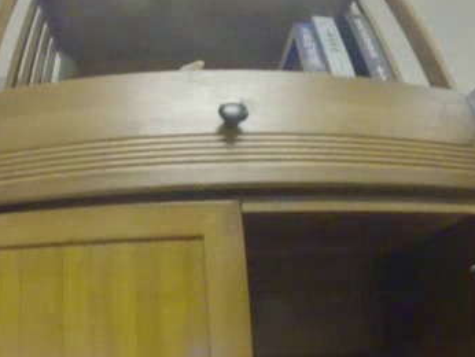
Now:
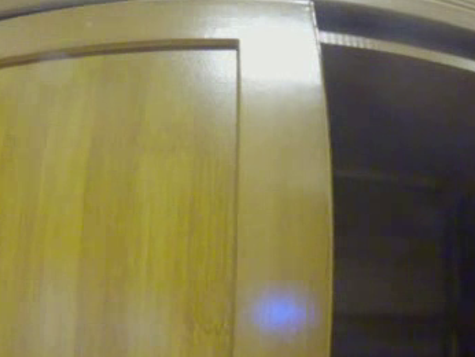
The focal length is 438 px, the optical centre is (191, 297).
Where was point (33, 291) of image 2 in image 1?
out of view
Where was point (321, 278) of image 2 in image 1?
[253, 348]
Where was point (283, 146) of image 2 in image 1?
[228, 294]
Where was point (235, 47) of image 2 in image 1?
[202, 237]
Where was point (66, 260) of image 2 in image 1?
[135, 347]
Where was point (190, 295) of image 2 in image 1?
out of view
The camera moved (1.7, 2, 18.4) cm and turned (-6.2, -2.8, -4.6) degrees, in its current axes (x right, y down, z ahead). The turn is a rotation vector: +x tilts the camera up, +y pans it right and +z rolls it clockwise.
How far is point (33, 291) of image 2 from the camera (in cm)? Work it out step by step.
Match in image 1: out of view, so can't triangulate
Depth by eye: about 15.4 cm
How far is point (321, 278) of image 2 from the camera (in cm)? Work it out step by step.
Match in image 1: (253, 348)
Lens distortion: too large to triangulate
Depth by eye: about 14.5 cm
